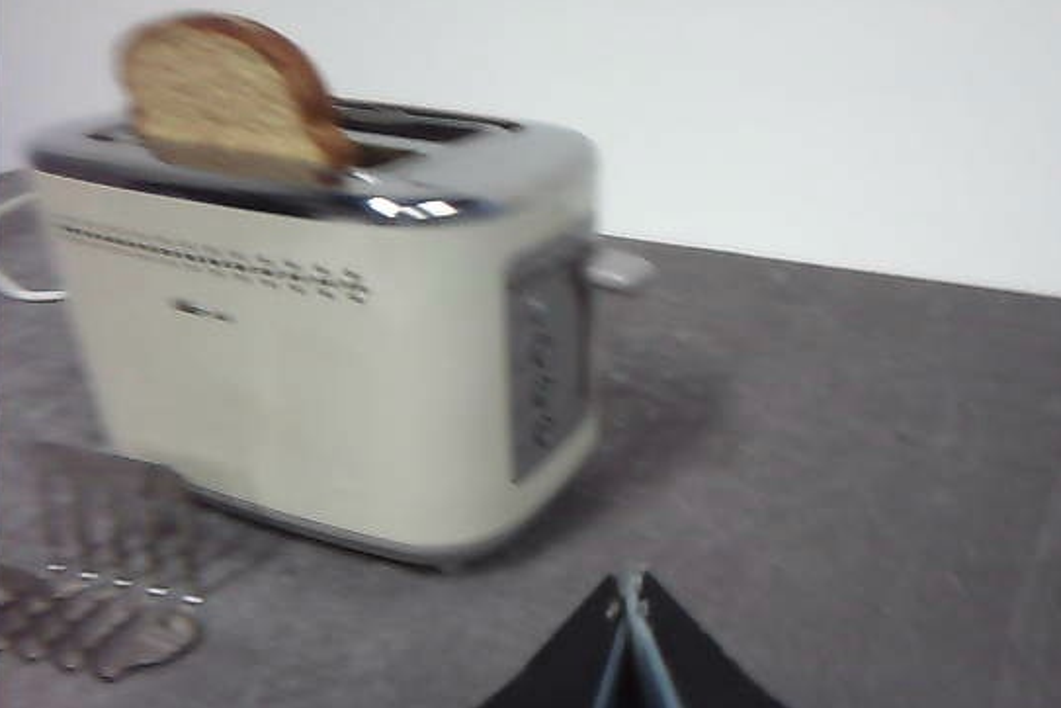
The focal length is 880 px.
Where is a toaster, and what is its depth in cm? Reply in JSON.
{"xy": [321, 331], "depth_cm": 35.2}
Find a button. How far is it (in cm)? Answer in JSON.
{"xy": [618, 268], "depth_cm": 39.5}
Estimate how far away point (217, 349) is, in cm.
37.9
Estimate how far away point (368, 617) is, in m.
0.39
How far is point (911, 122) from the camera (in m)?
0.71
